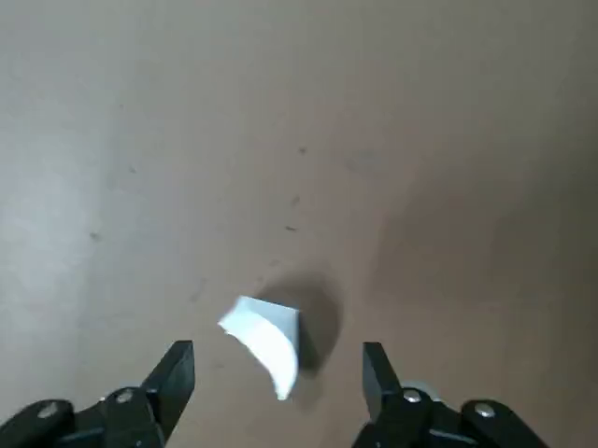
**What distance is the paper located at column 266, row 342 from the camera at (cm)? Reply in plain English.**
It's roughly 23.9 centimeters from the lens.

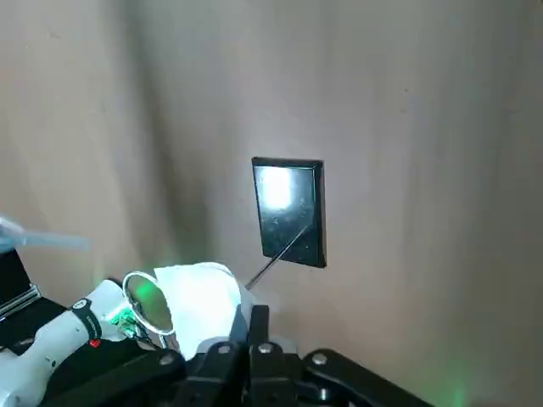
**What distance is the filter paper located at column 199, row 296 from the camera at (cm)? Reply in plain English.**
It's roughly 17.3 centimeters from the lens.

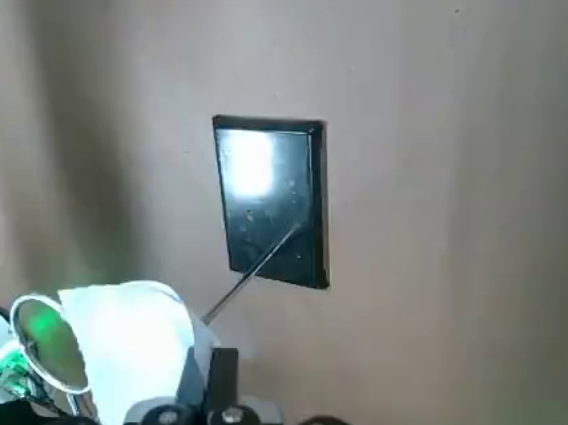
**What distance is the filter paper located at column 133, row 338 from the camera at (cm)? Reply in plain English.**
It's roughly 17.0 centimeters from the lens.

